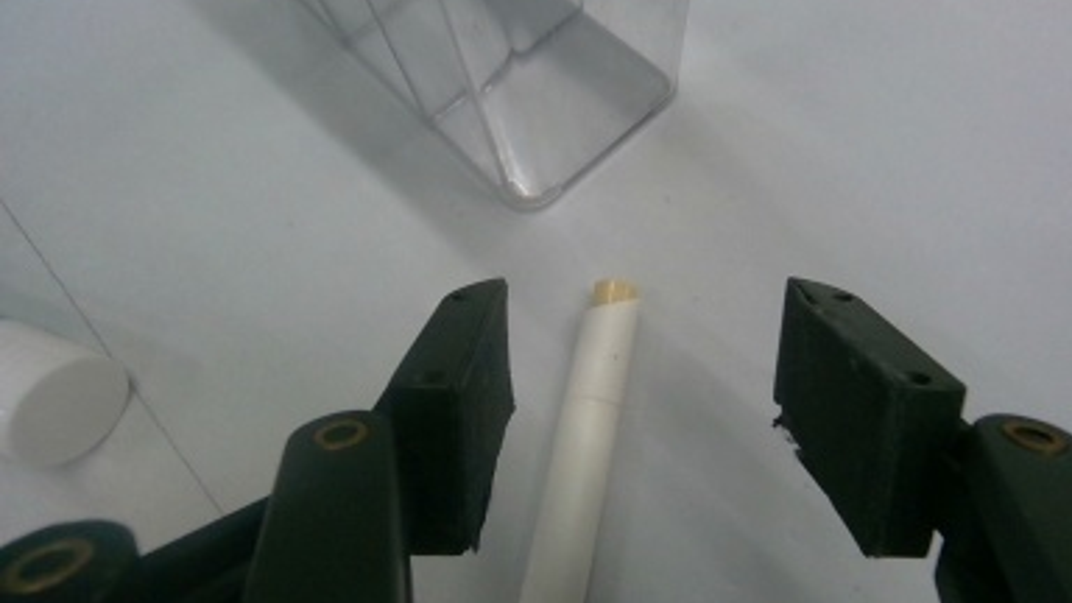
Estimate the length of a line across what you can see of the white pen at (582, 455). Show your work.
Actual size ≈ 1.3 cm
Edges: (550, 450), (610, 461)
Apparent size = √((610 − 550)² + (461 − 450)²) = 61 px
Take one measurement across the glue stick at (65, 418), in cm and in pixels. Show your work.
Actual size ≈ 2.8 cm
Edges: (65, 339), (65, 462)
Apparent size = 462 − 339 = 123 px
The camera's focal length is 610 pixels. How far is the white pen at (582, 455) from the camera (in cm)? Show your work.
Depth = focal length × actual size / apparent size = 610 × 1.3 / 61 = 13.0 cm
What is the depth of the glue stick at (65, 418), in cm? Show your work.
Depth = focal length × actual size / apparent size = 610 × 2.8 / 123 = 13.9 cm
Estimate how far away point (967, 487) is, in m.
0.07
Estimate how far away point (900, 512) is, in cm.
7.2
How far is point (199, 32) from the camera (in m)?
0.19
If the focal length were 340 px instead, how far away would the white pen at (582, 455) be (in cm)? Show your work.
Depth = focal length × actual size / apparent size = 340 × 1.3 / 61 = 7.2 cm
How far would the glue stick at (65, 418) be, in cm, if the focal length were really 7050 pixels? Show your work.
Depth = focal length × actual size / apparent size = 7050 × 2.8 / 123 = 160.5 cm
